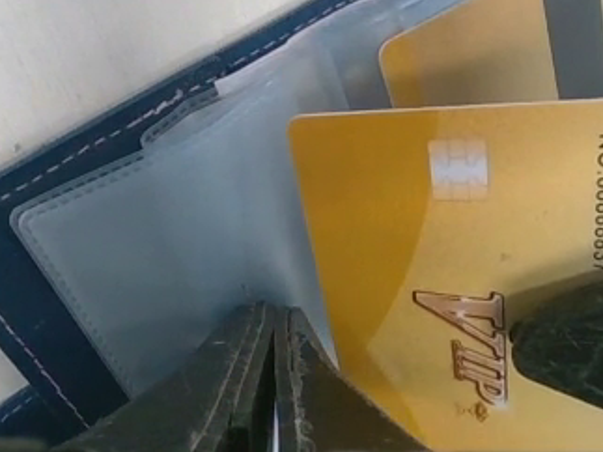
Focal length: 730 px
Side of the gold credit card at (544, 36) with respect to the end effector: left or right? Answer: right
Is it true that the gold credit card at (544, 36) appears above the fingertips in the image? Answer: yes
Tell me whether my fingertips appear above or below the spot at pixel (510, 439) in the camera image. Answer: above
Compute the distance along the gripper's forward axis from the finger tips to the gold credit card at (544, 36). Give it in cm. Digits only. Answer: 4.4
